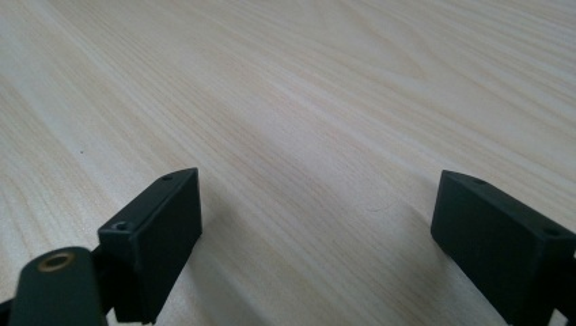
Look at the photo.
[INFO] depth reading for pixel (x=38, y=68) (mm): 139
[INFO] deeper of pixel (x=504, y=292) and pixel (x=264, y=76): pixel (x=264, y=76)
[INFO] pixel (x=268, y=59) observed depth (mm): 143
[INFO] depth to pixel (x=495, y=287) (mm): 67
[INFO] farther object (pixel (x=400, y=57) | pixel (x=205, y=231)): pixel (x=400, y=57)
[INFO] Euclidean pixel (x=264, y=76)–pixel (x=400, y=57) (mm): 67
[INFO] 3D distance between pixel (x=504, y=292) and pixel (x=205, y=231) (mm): 85
